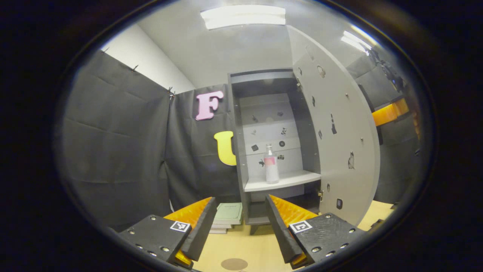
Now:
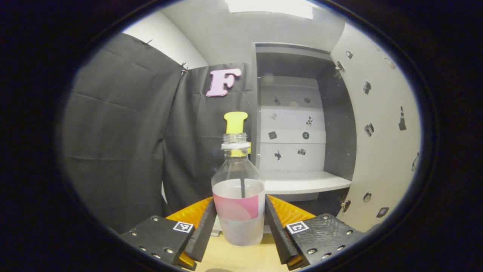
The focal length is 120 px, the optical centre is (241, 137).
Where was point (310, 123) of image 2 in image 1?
[285, 133]
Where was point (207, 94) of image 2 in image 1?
[197, 118]
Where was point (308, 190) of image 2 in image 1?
[285, 185]
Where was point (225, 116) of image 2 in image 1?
[214, 136]
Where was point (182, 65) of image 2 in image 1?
[169, 89]
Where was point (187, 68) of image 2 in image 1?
[174, 93]
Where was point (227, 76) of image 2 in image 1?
[211, 99]
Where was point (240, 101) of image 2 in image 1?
[226, 121]
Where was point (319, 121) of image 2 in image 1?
[292, 130]
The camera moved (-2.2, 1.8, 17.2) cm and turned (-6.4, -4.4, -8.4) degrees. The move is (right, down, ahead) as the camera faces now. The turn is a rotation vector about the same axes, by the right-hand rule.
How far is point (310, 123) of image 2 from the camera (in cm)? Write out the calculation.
Same point in image 1: (285, 133)
Lens distortion: too large to triangulate
Estimated depth ≈ 60.6 cm
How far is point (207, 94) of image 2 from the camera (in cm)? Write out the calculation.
Same point in image 1: (197, 118)
Lens distortion: too large to triangulate
Estimated depth ≈ 94.8 cm
